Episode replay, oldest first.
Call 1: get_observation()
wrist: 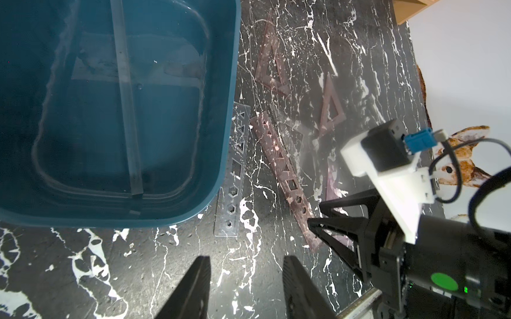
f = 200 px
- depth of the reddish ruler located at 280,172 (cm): 28.5
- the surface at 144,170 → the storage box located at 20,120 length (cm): 9.8
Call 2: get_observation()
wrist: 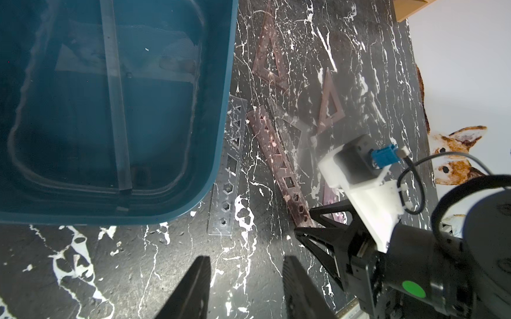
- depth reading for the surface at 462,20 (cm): 48.4
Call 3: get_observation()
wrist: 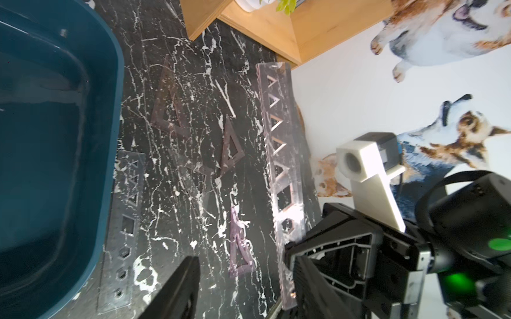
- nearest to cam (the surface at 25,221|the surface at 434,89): surface at 25,221
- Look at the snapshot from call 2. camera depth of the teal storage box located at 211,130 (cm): 18.0
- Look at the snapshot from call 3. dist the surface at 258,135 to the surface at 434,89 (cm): 48.9
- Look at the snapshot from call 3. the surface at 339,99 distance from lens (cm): 65.4
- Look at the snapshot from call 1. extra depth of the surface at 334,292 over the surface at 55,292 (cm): 15.7
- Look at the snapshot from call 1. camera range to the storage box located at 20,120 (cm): 14.8
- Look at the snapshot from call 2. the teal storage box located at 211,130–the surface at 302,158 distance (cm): 16.8
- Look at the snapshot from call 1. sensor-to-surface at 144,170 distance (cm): 19.7
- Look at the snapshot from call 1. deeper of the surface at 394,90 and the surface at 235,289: surface at 394,90
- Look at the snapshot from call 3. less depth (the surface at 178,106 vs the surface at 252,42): surface at 178,106
